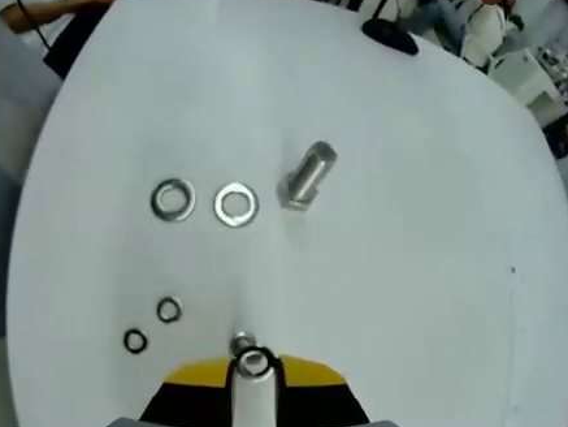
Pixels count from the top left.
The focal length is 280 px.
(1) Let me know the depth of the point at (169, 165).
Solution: about 213 mm
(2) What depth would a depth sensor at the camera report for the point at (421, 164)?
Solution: about 291 mm
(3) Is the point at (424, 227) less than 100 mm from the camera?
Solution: nope
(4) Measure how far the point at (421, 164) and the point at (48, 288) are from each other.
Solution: about 389 mm
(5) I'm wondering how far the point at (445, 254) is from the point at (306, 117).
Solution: about 202 mm
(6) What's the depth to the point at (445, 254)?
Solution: about 257 mm
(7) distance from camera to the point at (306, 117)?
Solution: about 267 mm
